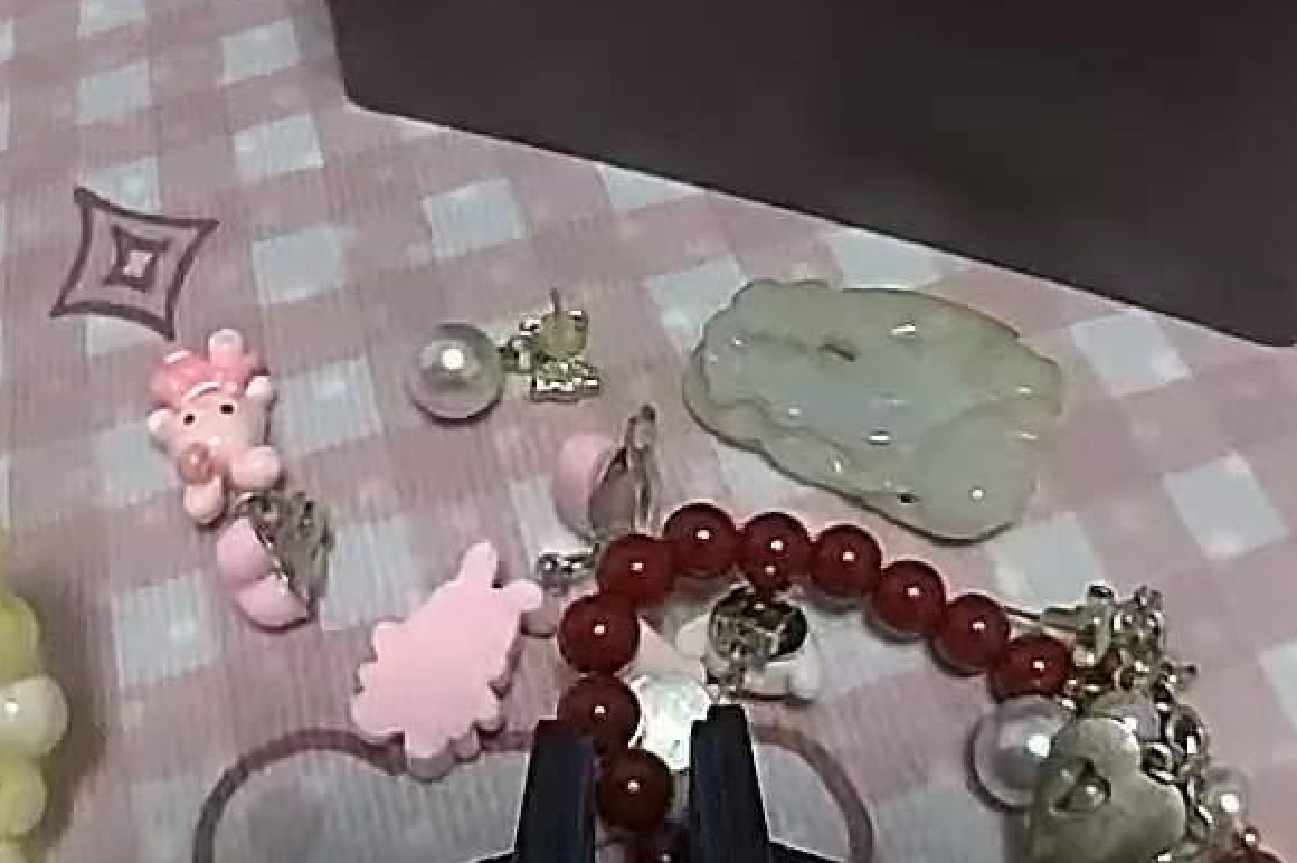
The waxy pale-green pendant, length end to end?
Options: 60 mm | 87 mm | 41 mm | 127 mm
41 mm
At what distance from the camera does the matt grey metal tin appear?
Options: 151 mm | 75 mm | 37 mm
151 mm
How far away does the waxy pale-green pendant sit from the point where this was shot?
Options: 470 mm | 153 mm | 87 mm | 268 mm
153 mm
